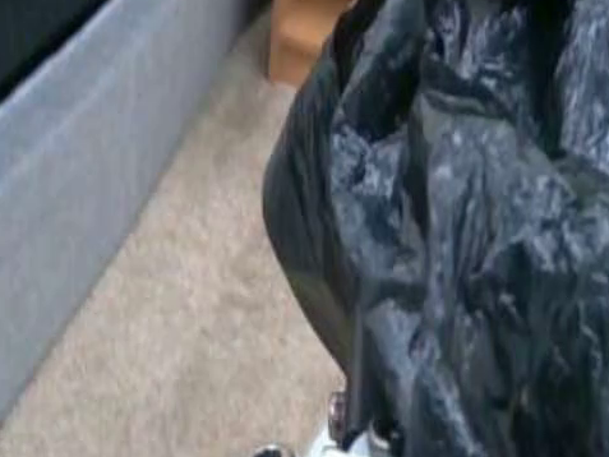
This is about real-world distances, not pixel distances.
* **measured distance the point at (106, 266) to the point at (249, 373):** 0.19 meters
* **the point at (73, 381) depth estimate:** 0.63 meters
* **the point at (73, 381) to the point at (155, 282) straight line:** 0.13 meters
